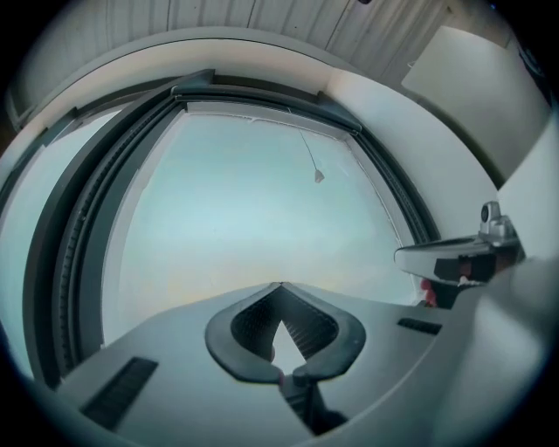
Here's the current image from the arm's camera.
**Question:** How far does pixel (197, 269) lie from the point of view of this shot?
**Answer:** about 17.6 centimetres

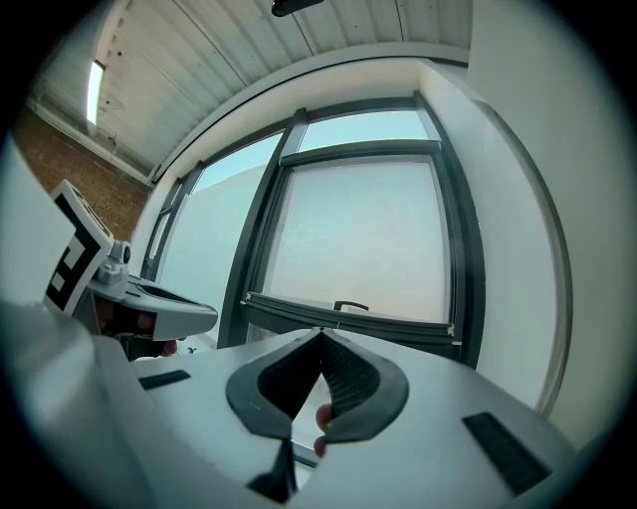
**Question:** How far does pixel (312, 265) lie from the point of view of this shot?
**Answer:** about 57.8 centimetres

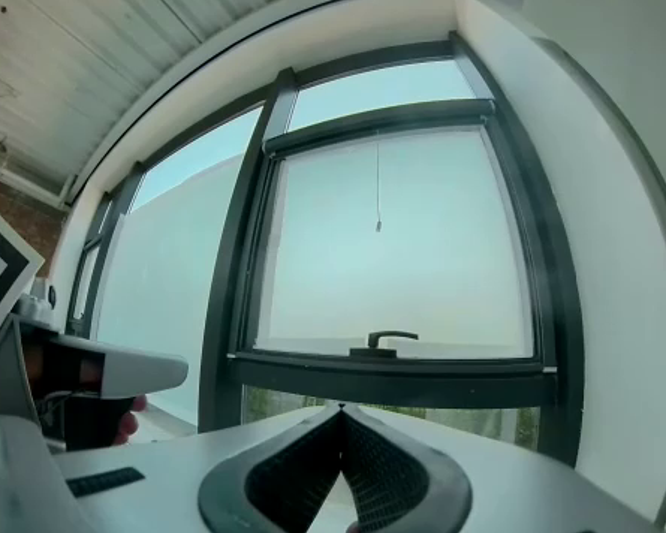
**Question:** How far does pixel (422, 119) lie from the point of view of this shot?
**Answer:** about 64.6 centimetres

